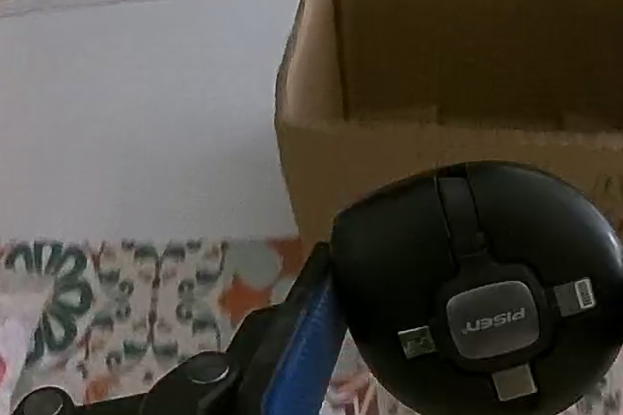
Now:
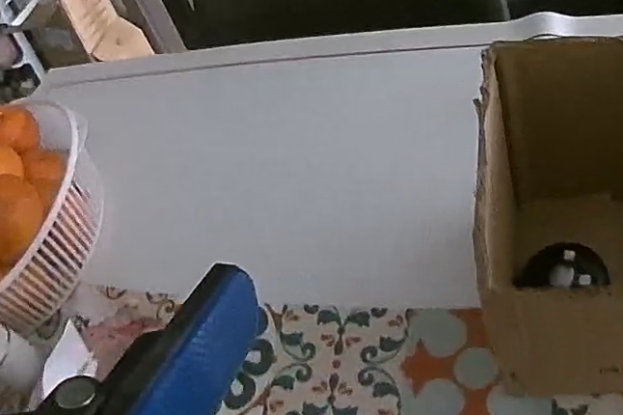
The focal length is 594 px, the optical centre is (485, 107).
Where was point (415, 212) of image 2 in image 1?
[230, 145]
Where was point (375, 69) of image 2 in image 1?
[195, 10]
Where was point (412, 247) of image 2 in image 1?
[227, 179]
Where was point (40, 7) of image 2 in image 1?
out of view
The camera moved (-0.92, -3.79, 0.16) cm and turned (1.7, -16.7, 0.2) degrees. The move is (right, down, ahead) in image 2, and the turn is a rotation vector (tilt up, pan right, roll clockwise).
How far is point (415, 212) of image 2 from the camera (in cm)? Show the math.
Same point in image 1: (230, 145)
Lens distortion: too large to triangulate
Depth by eye ≈ 43.4 cm
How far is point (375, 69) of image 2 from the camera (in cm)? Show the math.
Same point in image 1: (195, 10)
Lens distortion: too large to triangulate
Depth by eye ≈ 55.2 cm
